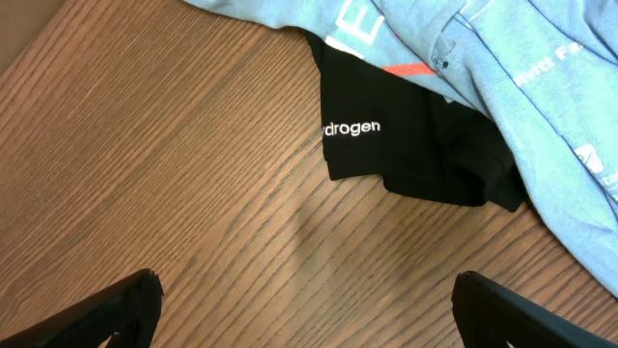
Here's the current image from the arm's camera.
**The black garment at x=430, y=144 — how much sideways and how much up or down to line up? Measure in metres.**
0.083 right and 0.000 up

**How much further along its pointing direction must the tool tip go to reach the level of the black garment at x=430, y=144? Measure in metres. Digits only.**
0.130

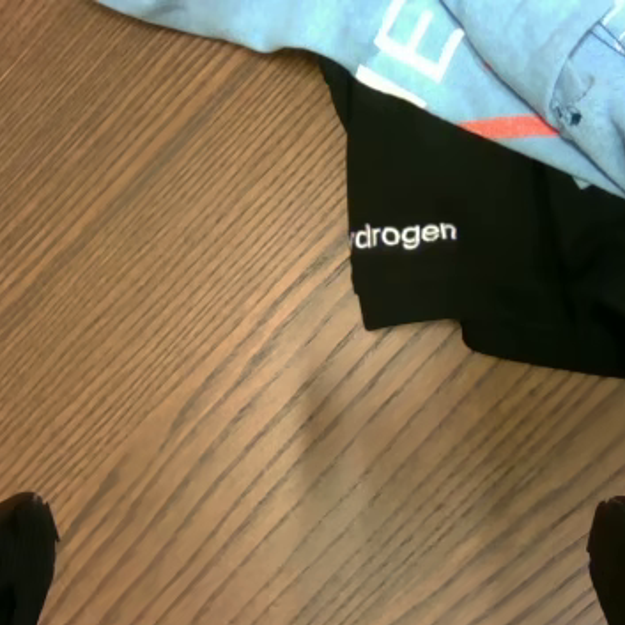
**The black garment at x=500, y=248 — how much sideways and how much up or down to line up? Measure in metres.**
0.066 right and 0.005 up

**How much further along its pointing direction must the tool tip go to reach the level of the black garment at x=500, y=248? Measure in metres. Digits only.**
0.135

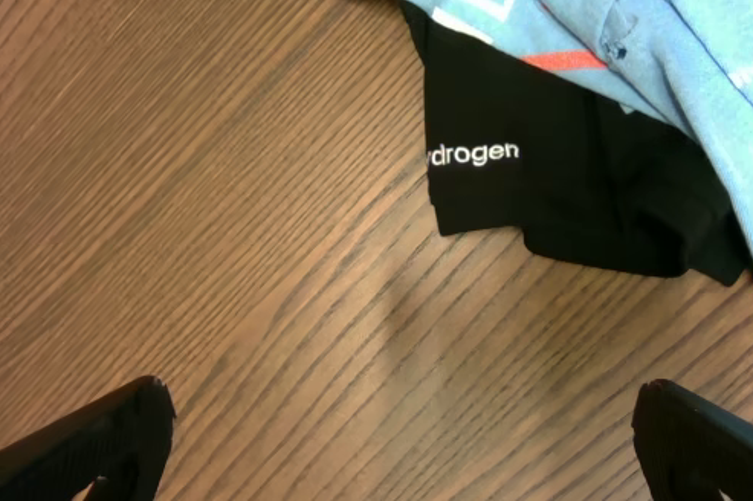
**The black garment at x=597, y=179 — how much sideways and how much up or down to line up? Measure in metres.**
0.083 right and 0.000 up

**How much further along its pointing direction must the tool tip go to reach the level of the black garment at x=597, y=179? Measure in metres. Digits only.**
0.130

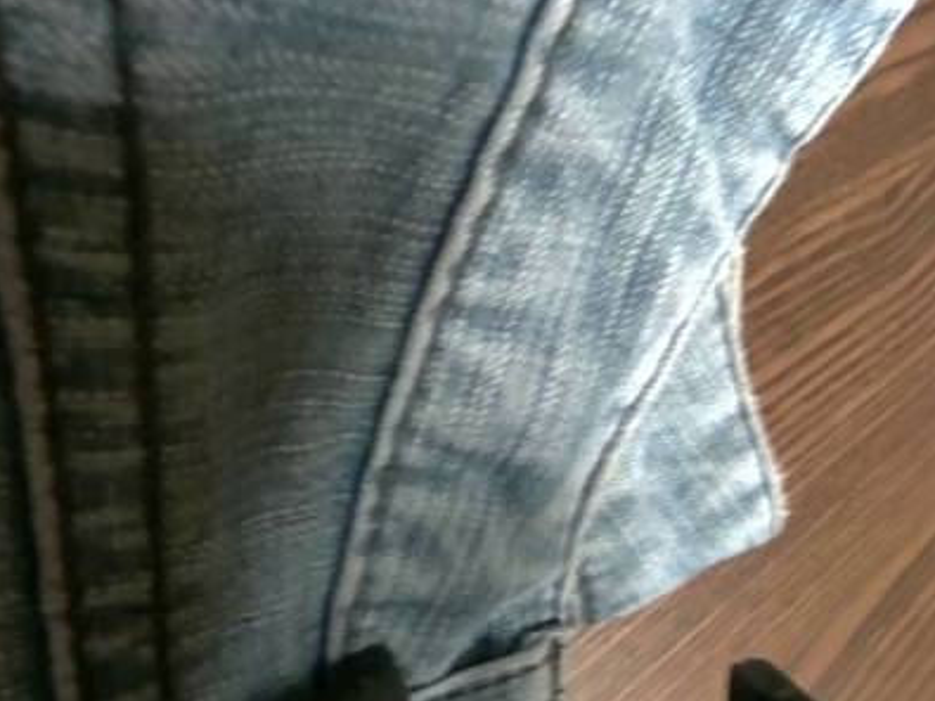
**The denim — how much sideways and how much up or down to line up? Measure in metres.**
0.037 left and 0.033 up

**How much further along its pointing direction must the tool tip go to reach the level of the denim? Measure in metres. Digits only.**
0.022

